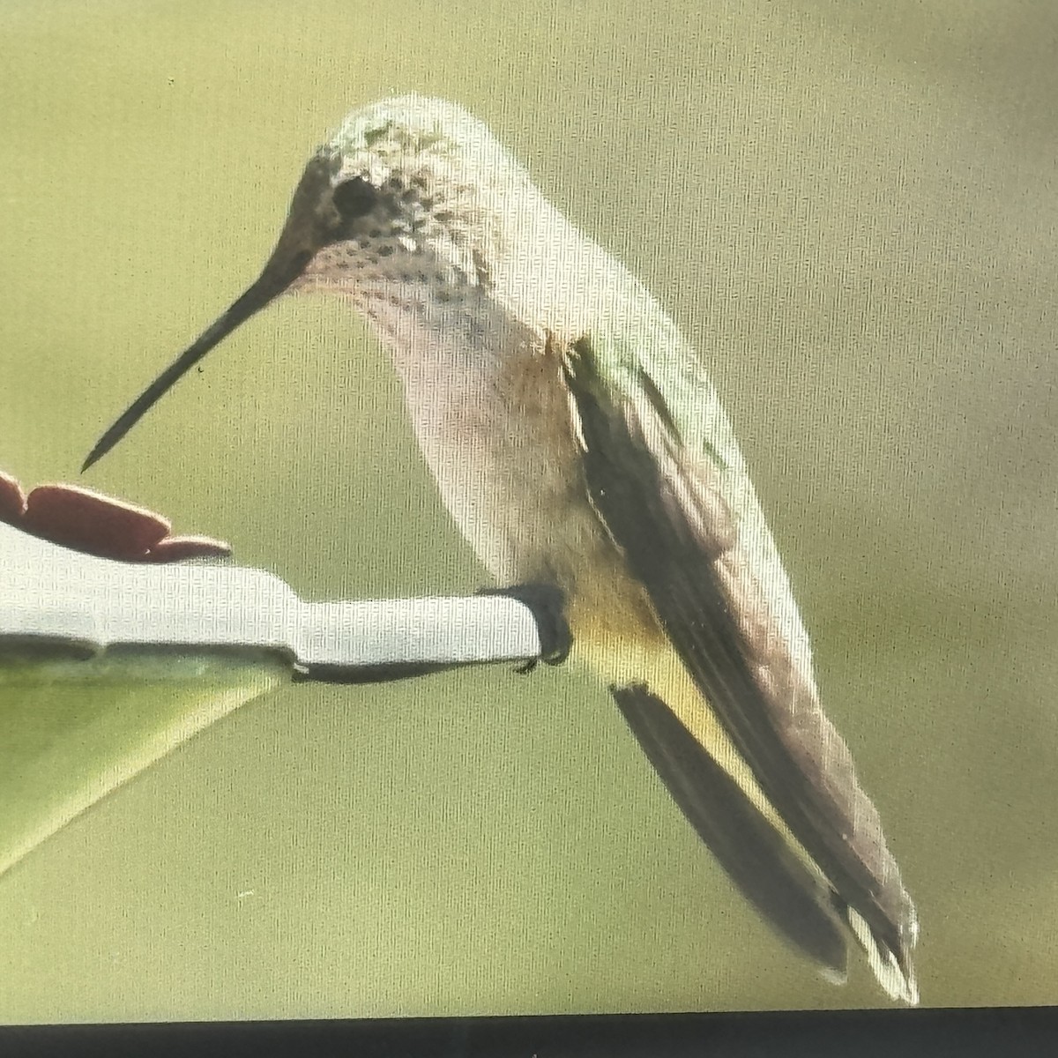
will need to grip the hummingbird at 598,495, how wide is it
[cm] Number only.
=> 2.0
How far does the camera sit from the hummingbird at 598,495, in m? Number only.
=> 0.092
